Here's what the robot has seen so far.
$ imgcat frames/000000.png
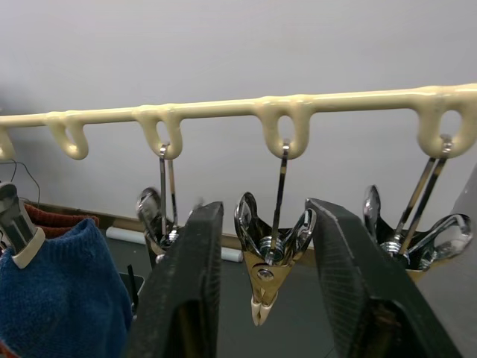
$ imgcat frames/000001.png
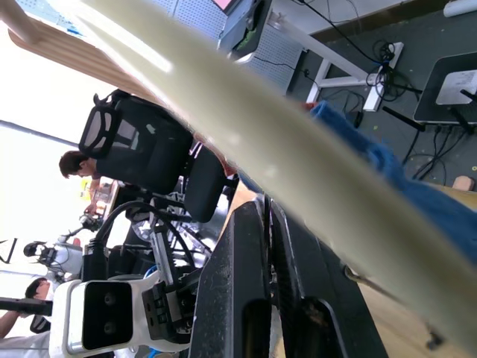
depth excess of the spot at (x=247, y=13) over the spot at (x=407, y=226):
105.8 centimeters.
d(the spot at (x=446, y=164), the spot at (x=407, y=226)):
109.8 centimeters.
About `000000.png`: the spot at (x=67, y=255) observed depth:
18.0 centimeters.
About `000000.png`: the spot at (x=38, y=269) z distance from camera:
16.0 centimeters.
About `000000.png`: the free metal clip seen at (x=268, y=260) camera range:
11.1 centimeters.
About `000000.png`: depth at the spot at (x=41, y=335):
16.1 centimeters.
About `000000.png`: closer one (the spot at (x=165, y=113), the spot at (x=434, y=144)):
The spot at (x=434, y=144).
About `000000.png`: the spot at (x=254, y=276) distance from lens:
11.9 centimeters.
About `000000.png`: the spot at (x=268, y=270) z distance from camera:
11.3 centimeters.
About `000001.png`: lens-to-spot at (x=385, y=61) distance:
119.9 centimeters.
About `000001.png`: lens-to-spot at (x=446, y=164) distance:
94.8 centimeters.
